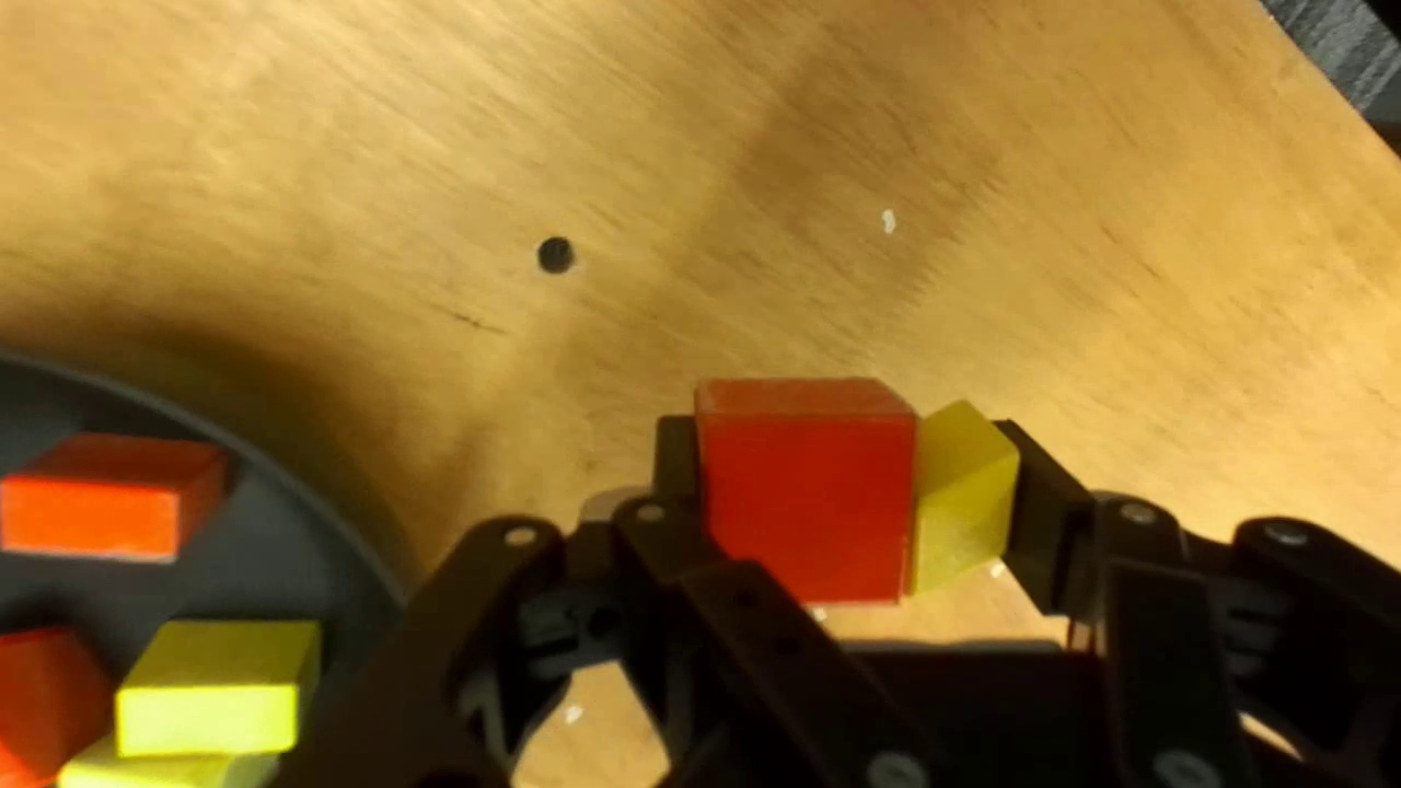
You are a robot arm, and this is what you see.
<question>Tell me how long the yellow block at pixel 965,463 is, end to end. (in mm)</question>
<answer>I'd say 33 millimeters.</answer>
